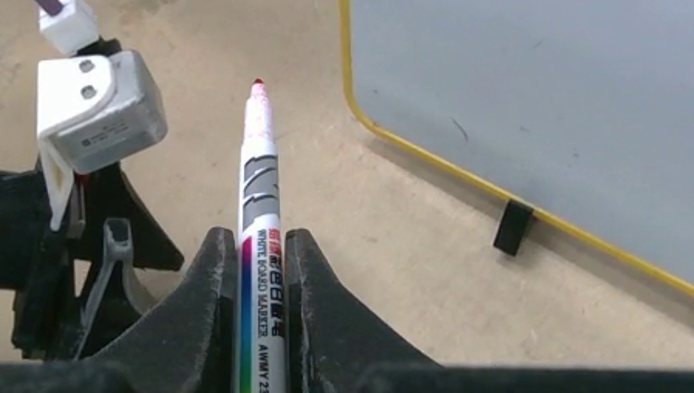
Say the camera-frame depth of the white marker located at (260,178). Roughly 15.5 centimeters
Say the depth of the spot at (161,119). Roughly 27.0 centimeters
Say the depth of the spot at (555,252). Roughly 37.5 centimeters
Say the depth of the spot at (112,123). Roughly 25.2 centimeters
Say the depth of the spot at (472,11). Roughly 31.0 centimeters
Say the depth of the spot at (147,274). Roughly 43.3 centimeters
